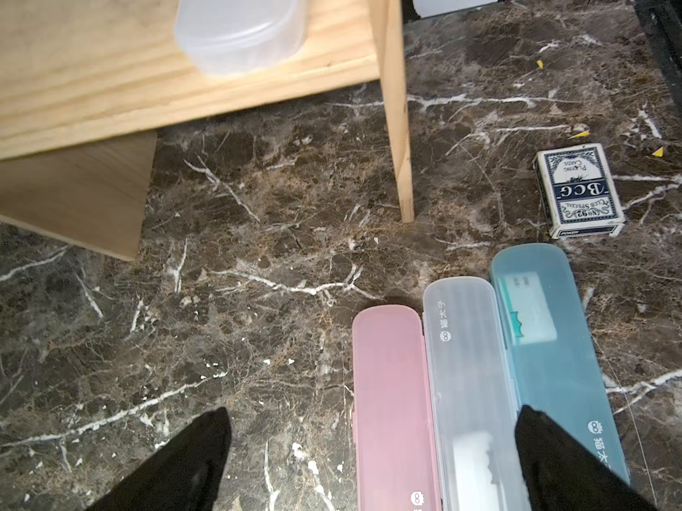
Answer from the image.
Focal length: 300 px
Prompt: How far must I translate sideways so my jaws align with the pink pencil case at column 392, row 417? No need to be exact. Tell me briefly.
Response: Roughly 2 cm to the right.

Prompt: The gripper needs to line up with the light blue case at column 554, row 366; what side-to-side move does that take? No need to be exact. Tell me briefly.
Response: From here, 17 cm to the right.

Prompt: Along the approach direction, how far must the gripper still advance to reach the light blue case at column 554, row 366? No need to be exact. Tell me briefly.
Response: Roughly 15 cm ahead of the tips.

Prompt: Does the TCP fall short of the pink pencil case at column 392, row 417 after 7 cm along its heading? True or false?
Response: True.

